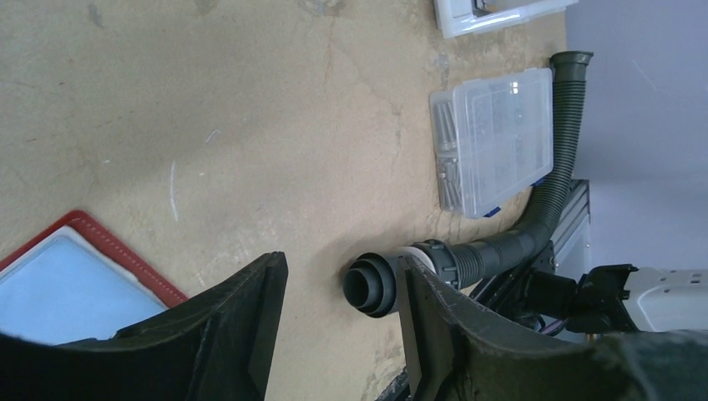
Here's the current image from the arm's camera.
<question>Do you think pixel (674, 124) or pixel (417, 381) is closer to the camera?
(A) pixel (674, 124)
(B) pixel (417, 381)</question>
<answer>(B) pixel (417, 381)</answer>
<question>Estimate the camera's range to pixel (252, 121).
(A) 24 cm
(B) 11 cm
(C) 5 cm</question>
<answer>(A) 24 cm</answer>
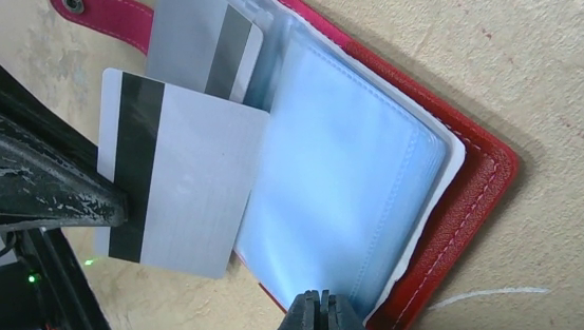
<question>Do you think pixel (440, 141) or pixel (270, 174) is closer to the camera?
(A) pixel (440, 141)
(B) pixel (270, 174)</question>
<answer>(A) pixel (440, 141)</answer>
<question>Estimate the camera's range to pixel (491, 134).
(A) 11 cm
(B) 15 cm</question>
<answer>(A) 11 cm</answer>
